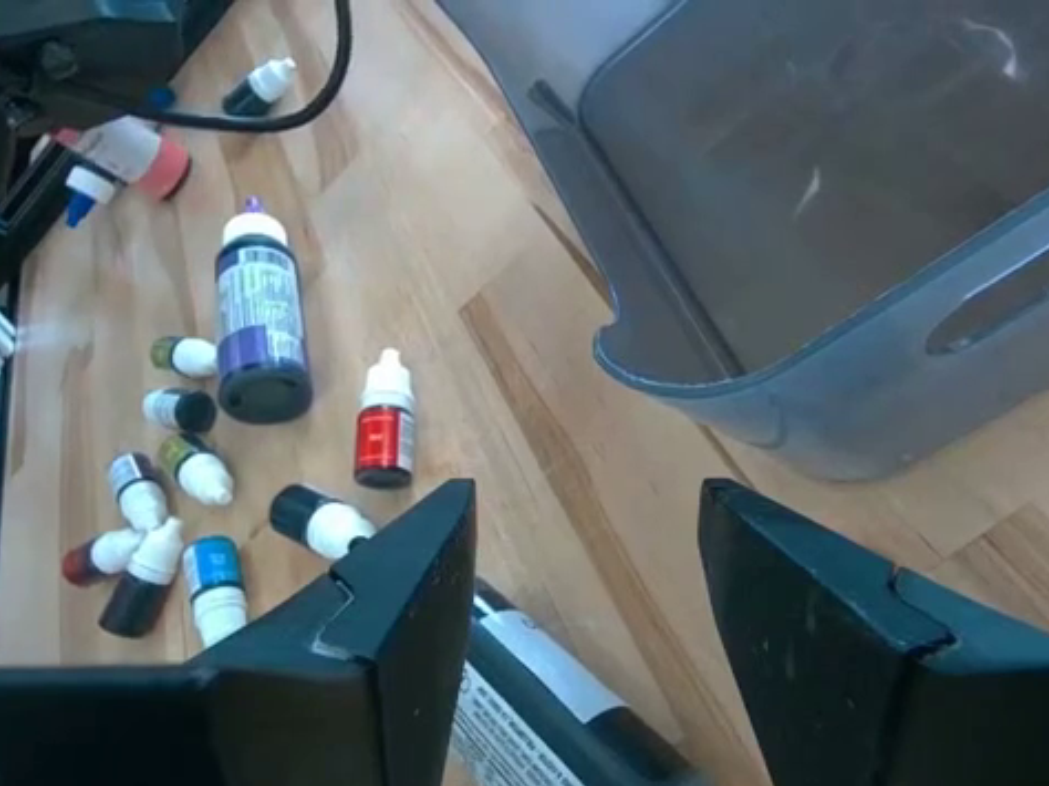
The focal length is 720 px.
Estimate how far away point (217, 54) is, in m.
0.499
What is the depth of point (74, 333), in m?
0.465
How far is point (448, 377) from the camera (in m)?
0.248
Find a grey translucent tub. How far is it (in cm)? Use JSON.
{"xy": [904, 195], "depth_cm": 17.8}
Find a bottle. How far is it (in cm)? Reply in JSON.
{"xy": [264, 386], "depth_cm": 27.1}
